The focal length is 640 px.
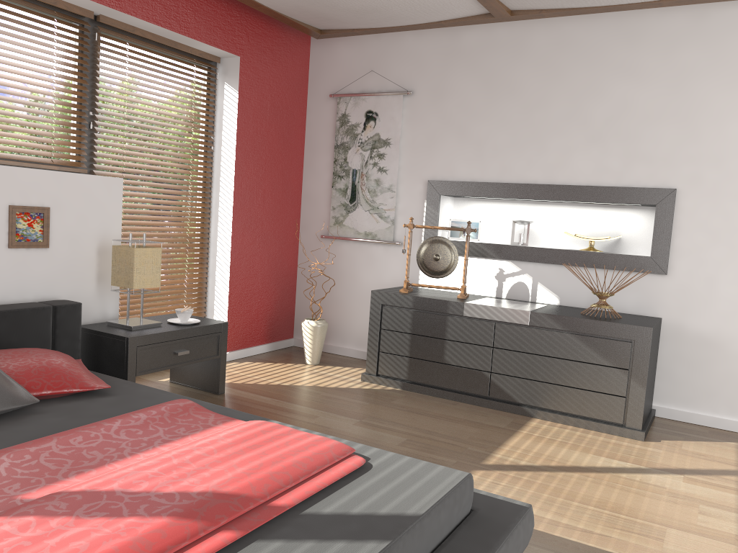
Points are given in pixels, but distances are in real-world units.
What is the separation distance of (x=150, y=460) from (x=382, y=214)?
10.4ft

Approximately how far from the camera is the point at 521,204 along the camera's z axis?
4480 mm

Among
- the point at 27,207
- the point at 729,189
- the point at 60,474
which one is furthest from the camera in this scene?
the point at 729,189

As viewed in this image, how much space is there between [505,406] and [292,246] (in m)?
2.17

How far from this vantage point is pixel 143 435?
204 cm

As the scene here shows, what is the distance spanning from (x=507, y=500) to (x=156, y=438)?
1151mm

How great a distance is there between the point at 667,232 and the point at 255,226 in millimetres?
2732

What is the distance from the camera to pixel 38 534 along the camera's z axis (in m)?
1.36

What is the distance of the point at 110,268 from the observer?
348cm

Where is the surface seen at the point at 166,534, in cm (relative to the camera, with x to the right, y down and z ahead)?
(-44, 57, 140)

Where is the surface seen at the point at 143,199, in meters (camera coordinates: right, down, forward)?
(-1.41, -0.48, 3.98)

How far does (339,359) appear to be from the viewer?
15.8 feet

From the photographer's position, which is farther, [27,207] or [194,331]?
[194,331]

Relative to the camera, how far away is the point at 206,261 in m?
4.49

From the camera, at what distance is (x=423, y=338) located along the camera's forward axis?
4006 millimetres

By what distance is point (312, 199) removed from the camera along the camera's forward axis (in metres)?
5.05

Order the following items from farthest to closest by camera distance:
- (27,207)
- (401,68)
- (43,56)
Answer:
(401,68) → (43,56) → (27,207)

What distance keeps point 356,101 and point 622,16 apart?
189 cm

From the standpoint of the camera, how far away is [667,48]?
3.76m

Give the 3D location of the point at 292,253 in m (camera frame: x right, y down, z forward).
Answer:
(-0.60, -0.18, 5.08)

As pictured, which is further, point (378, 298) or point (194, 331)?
point (378, 298)

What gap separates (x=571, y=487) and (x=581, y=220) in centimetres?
210

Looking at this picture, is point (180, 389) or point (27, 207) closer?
point (27, 207)
